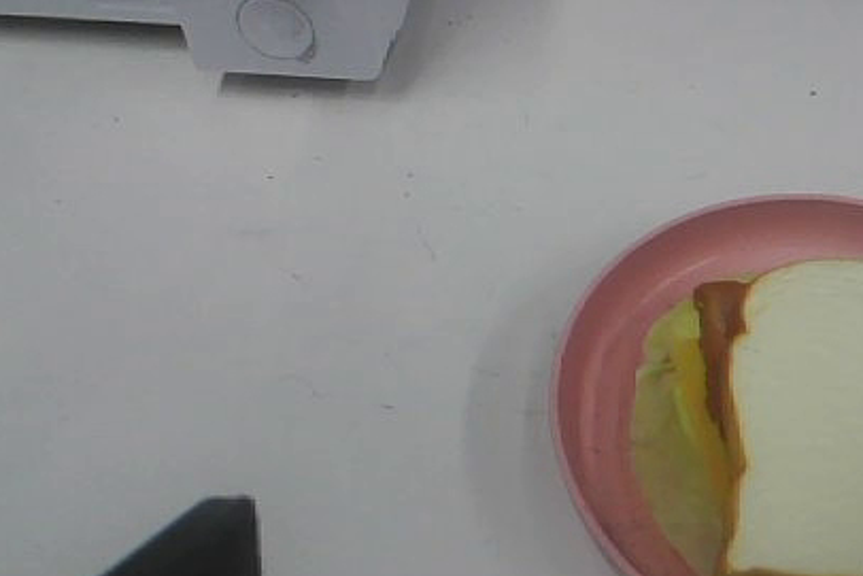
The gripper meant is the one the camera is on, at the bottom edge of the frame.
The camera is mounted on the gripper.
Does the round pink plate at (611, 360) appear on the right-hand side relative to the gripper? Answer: Yes.
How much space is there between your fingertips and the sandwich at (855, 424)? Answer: 25.8 cm.
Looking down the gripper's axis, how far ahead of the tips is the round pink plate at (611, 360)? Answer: 28.6 cm.
